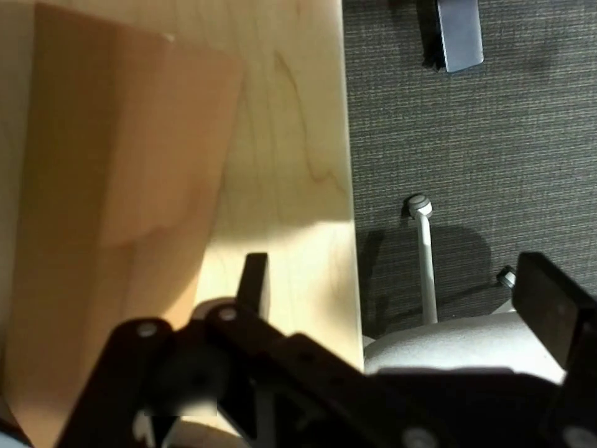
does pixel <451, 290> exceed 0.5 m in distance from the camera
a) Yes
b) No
a) Yes
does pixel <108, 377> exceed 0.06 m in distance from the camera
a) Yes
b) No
a) Yes
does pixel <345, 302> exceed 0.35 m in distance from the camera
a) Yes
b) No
b) No
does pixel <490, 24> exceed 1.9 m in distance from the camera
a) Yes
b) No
b) No
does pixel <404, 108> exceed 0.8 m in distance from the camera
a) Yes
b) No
a) Yes
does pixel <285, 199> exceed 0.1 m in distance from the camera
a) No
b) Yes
b) Yes
